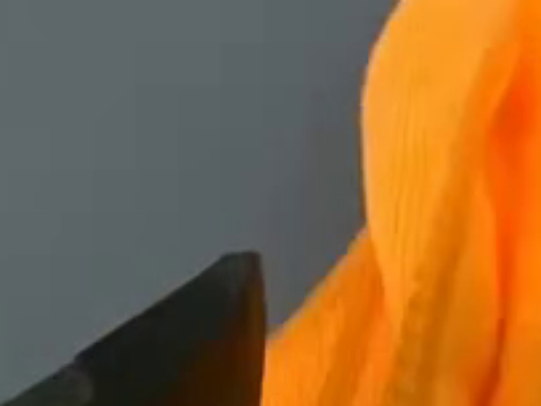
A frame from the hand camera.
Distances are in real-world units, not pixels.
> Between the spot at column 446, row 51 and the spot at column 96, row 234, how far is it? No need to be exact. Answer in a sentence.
In the real scene, the spot at column 96, row 234 and the spot at column 446, row 51 are separated by 3 inches, point to point.
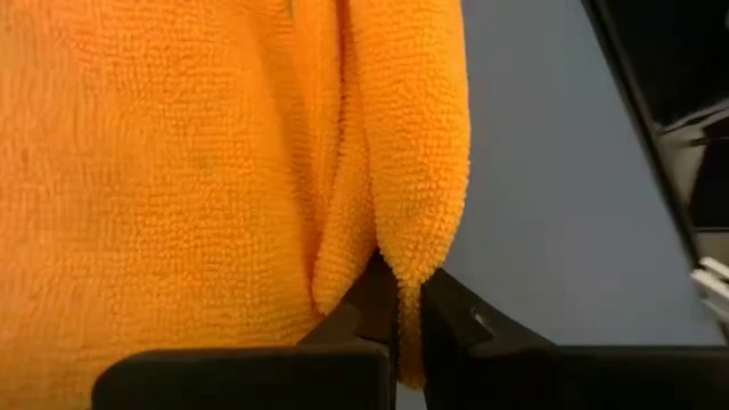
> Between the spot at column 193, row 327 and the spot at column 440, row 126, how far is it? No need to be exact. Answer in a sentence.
In the real scene, the spot at column 440, row 126 and the spot at column 193, row 327 are separated by 3 inches, point to point.
